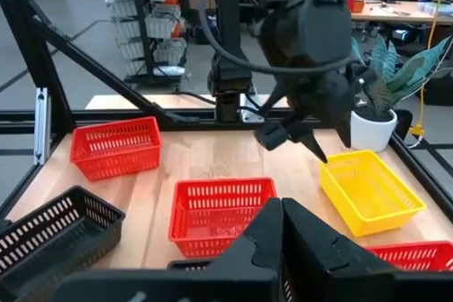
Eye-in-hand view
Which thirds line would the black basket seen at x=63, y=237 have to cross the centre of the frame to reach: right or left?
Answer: right
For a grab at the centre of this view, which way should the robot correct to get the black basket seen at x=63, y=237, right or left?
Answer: left
